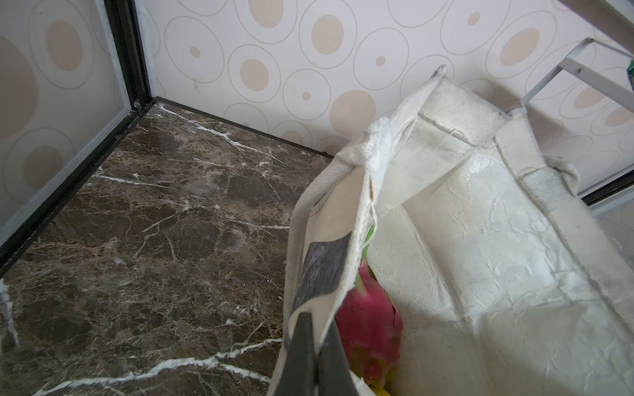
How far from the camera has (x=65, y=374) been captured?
0.669 feet

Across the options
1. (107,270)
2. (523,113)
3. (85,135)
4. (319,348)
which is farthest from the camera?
(85,135)

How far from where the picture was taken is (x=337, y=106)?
49.5cm

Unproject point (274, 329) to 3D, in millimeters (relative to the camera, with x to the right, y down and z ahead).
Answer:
(-50, 158, 286)

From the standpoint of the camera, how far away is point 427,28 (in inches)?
15.35

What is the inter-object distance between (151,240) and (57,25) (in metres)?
0.29

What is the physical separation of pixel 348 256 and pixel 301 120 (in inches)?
18.80

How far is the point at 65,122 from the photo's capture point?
0.33 meters

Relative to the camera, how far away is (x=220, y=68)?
1.437 ft

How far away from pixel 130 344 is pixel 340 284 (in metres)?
0.28

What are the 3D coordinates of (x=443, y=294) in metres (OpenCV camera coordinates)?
(0.160, 0.111, 0.274)

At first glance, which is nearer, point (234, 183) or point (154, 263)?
point (154, 263)

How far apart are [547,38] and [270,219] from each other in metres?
0.58

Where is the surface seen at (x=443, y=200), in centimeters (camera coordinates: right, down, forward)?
(15.3, 0.2, 26.1)

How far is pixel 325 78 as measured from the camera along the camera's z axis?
45.2 centimetres

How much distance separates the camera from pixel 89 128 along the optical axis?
378 millimetres

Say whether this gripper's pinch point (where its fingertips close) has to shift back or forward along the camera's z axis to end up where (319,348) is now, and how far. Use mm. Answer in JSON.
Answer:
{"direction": "back", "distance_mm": 26}

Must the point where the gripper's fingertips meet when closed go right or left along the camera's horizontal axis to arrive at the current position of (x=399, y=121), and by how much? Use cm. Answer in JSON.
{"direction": "right", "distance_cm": 6.5}

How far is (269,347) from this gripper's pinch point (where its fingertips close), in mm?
222

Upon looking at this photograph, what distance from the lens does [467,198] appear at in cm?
24.0

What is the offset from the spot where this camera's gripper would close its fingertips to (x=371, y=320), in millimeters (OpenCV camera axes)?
(67, 79, 158)

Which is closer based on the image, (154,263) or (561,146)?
(154,263)

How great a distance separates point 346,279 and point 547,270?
249mm

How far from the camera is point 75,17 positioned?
0.31 metres

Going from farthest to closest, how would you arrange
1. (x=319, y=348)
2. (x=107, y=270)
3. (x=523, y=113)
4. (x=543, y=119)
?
1. (x=543, y=119)
2. (x=107, y=270)
3. (x=523, y=113)
4. (x=319, y=348)

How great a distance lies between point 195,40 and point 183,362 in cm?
47.2
